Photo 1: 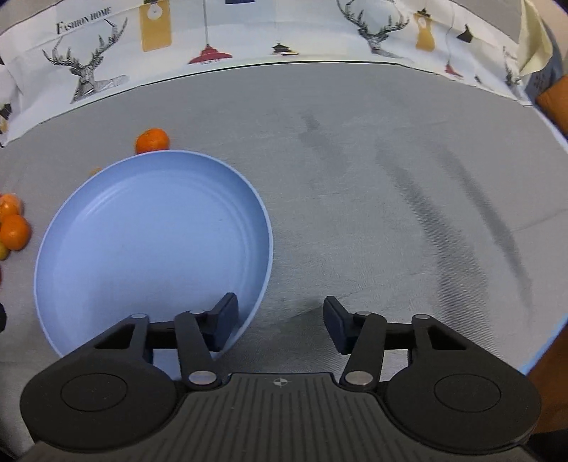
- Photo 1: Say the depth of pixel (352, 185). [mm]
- 231 millimeters
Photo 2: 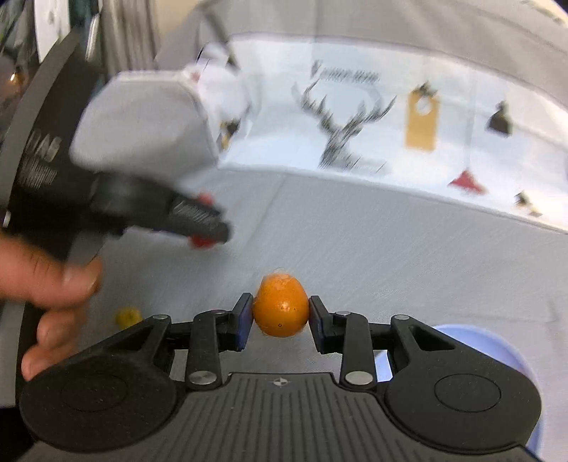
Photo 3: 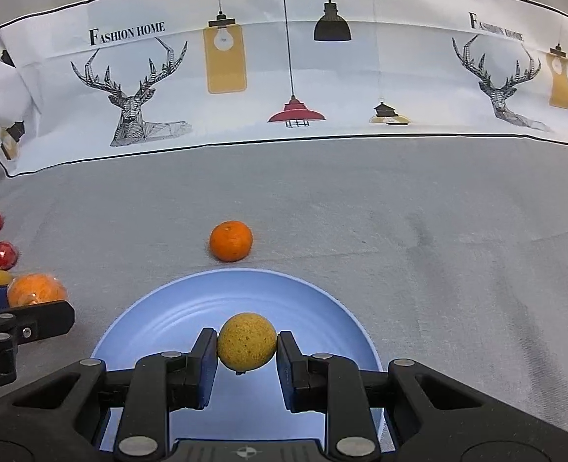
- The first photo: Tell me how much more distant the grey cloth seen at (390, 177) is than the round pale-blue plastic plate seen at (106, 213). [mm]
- 43 millimeters
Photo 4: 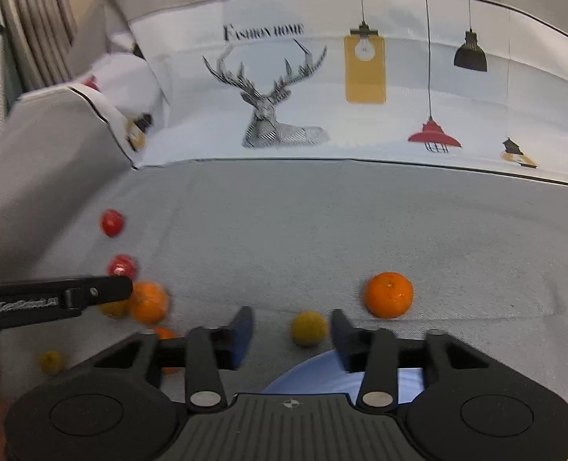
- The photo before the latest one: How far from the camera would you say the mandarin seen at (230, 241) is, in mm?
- 319 millimeters
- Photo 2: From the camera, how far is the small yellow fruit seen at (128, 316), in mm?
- 215 millimeters
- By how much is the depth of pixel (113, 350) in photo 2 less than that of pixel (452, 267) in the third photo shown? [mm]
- 245 millimeters
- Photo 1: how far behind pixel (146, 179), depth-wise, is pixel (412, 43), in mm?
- 247 millimeters
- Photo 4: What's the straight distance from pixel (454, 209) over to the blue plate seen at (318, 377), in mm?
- 224 millimeters
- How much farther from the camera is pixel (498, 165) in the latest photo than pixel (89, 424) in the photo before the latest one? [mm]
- 247 millimeters
